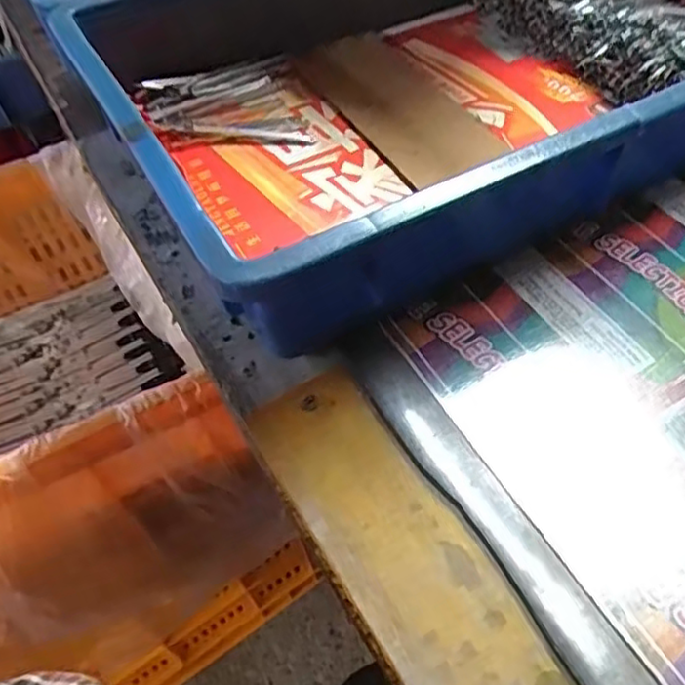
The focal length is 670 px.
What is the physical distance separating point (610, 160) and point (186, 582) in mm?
522

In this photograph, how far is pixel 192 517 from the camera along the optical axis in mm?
605

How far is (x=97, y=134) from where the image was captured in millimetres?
494

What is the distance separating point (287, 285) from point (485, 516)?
12.7 centimetres

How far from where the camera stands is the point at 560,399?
0.310 m

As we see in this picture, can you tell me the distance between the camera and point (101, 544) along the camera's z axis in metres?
0.582

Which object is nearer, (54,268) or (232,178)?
(232,178)

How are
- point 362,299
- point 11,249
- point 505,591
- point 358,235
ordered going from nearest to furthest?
point 505,591 < point 358,235 < point 362,299 < point 11,249

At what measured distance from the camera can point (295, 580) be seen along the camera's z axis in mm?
893

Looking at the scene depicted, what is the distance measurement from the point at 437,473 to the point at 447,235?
0.366 ft

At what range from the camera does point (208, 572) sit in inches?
25.38

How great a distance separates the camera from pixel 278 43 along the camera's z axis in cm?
50.4

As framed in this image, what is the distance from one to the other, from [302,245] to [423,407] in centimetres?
9.3

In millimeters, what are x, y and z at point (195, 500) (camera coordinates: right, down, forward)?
(-124, 136, 595)

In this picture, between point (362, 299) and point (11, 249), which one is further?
point (11, 249)

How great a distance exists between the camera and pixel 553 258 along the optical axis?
378 millimetres

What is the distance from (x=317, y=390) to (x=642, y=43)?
31.1cm

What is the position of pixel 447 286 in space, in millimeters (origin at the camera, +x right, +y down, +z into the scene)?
(57, -30, 358)

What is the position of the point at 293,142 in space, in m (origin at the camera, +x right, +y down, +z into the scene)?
(-0.031, -0.131, 0.458)

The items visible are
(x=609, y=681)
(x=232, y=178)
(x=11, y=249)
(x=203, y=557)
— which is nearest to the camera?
(x=609, y=681)

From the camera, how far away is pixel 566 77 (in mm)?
475

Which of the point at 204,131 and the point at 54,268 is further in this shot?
the point at 54,268

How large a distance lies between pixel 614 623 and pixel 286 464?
0.152 m
